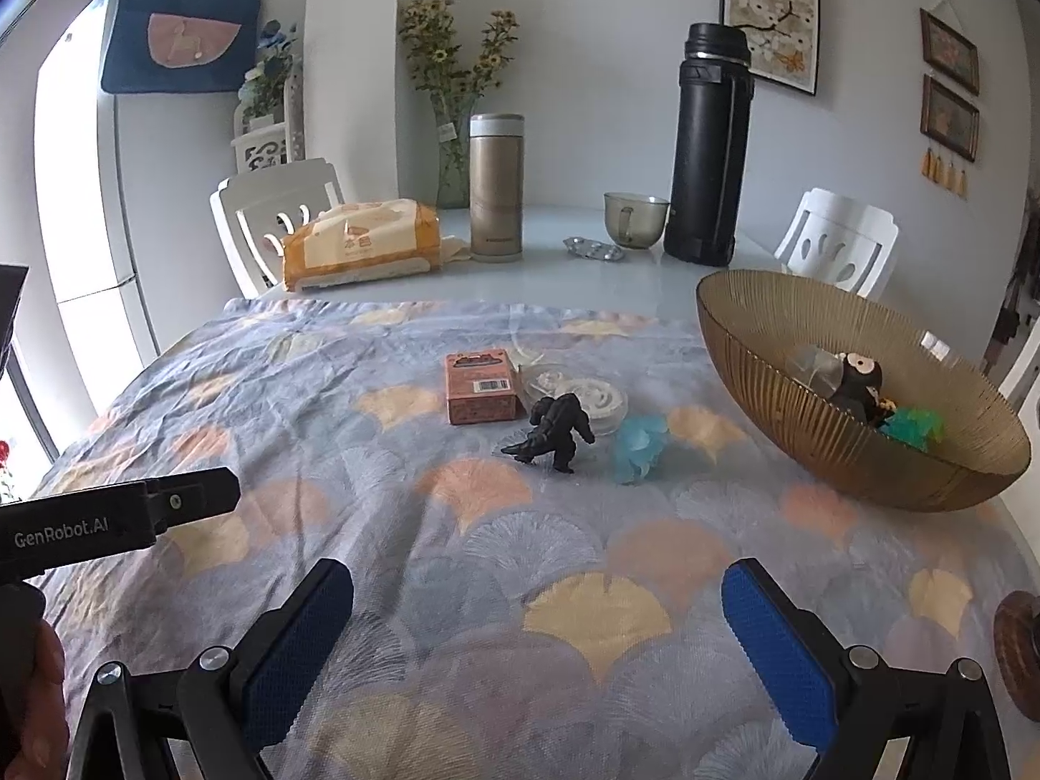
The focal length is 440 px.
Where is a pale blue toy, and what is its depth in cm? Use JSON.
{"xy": [642, 436], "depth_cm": 20.9}
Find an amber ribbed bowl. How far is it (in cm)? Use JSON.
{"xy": [758, 316], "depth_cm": 31.9}
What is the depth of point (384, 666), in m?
0.139
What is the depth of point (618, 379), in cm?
29.9
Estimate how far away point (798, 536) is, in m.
0.189
